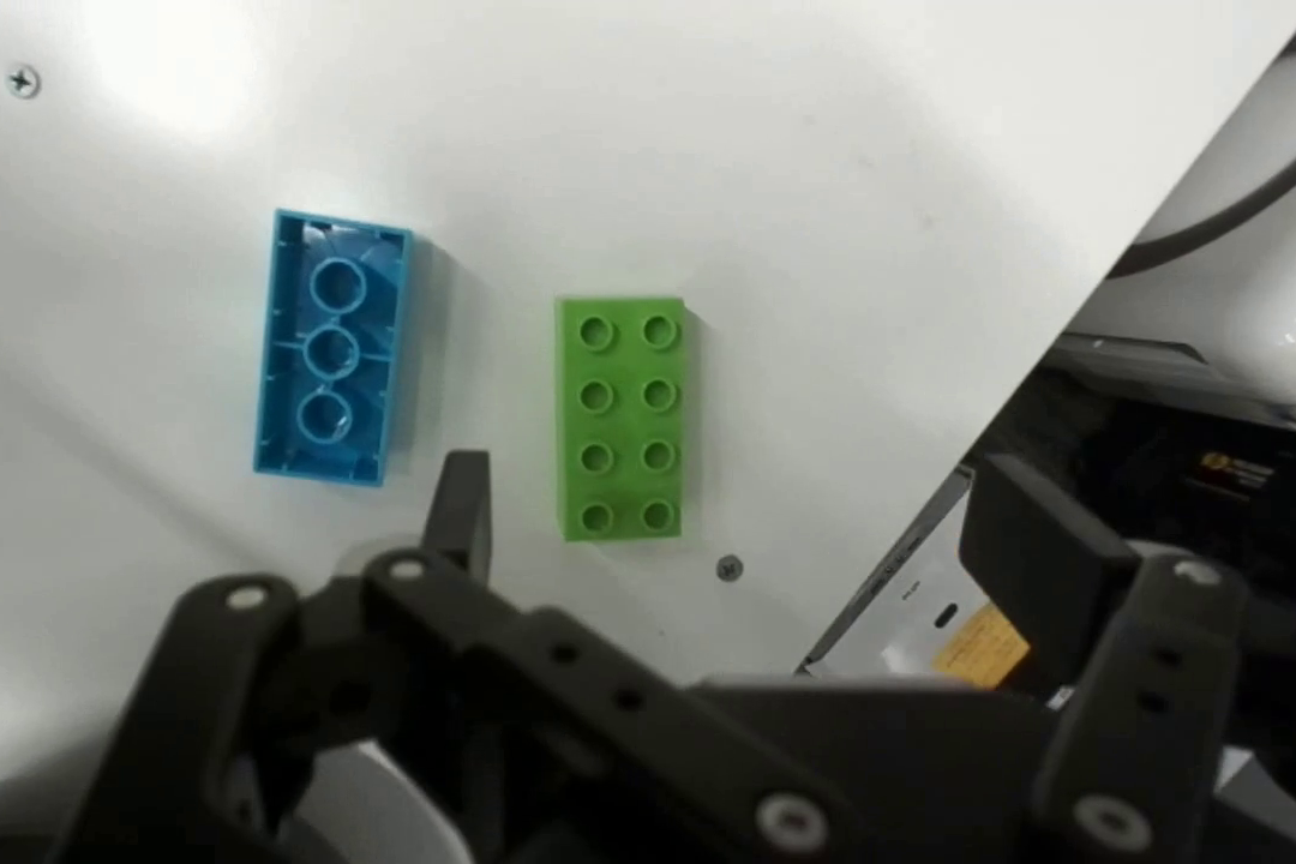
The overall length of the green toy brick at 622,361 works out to 6 centimetres.
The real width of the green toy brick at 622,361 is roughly 3 centimetres.
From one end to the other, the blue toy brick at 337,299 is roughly 6 centimetres.
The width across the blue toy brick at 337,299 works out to 3 centimetres.
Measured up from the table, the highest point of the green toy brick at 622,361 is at 2 centimetres.
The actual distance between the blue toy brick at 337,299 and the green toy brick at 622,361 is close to 7 centimetres.
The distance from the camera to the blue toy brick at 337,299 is 22 centimetres.
